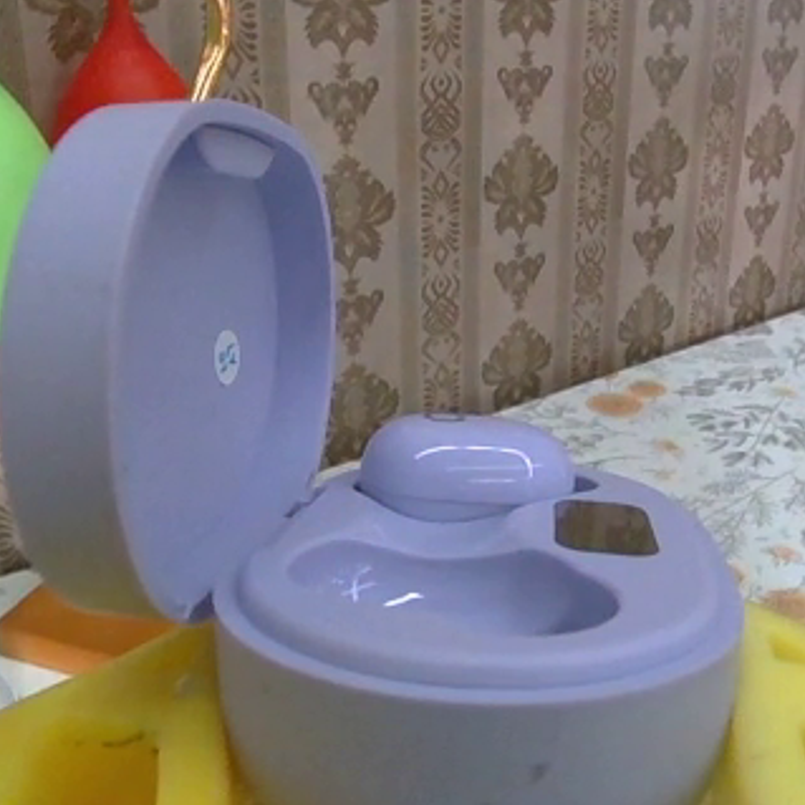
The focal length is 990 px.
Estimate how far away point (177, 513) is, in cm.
7.5
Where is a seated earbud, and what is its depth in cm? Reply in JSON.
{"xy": [437, 468], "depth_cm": 9.0}
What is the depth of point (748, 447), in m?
0.673
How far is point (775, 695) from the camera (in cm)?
6.9
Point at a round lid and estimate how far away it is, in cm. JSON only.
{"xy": [167, 304], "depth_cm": 8.0}
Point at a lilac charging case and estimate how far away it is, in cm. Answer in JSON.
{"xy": [430, 634], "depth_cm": 6.0}
